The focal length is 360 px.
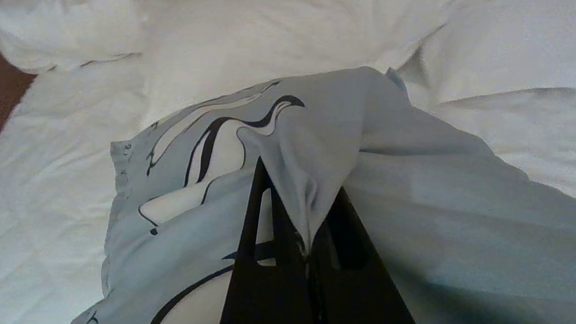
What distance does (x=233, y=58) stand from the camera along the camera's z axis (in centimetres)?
76.4

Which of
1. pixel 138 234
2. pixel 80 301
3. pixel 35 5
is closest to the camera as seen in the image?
pixel 138 234

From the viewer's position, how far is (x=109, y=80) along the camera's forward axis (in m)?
0.999

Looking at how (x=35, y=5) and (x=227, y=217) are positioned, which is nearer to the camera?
(x=227, y=217)

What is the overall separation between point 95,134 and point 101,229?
291mm

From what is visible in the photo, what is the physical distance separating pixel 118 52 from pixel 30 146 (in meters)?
0.332

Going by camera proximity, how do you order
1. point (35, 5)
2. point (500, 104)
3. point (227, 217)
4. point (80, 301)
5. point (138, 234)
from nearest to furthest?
point (227, 217) < point (138, 234) < point (80, 301) < point (500, 104) < point (35, 5)

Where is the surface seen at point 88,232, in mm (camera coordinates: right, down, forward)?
(-390, 137, 686)

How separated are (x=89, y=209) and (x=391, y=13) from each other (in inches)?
28.54

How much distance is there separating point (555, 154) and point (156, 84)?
771 mm

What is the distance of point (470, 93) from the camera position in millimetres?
674

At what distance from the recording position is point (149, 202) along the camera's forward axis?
17.5cm

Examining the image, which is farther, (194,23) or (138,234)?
(194,23)

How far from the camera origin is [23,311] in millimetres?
597

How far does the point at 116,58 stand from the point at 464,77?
880mm

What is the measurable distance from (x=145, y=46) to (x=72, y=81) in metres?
0.343

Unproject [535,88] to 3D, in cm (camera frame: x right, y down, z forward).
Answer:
(45.3, -13.4, 69.4)

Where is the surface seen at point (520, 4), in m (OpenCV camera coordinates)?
(0.405, -0.276, 0.665)

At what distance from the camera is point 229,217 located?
0.135 m

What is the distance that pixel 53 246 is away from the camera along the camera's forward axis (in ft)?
2.218

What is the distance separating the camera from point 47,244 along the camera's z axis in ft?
2.230

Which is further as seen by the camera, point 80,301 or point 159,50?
point 159,50

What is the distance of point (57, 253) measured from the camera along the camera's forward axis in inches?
26.11
